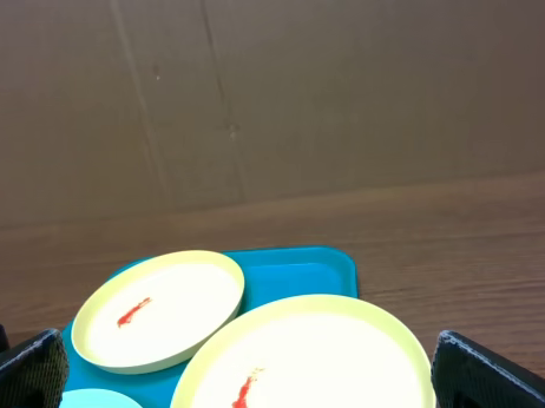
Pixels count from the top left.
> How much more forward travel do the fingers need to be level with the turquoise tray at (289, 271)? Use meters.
0.298 m.
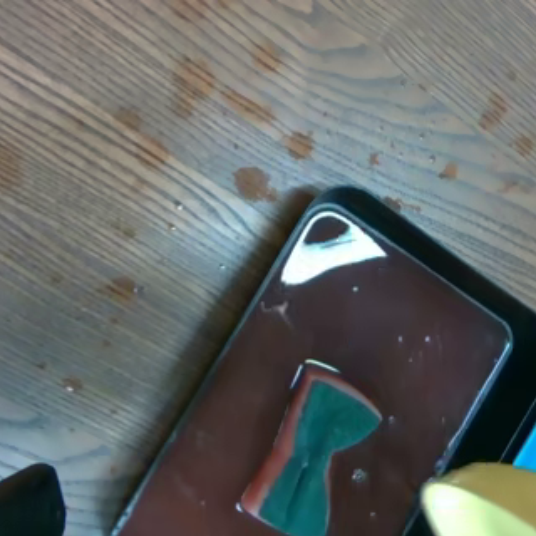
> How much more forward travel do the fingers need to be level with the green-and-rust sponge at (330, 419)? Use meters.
0.187 m.
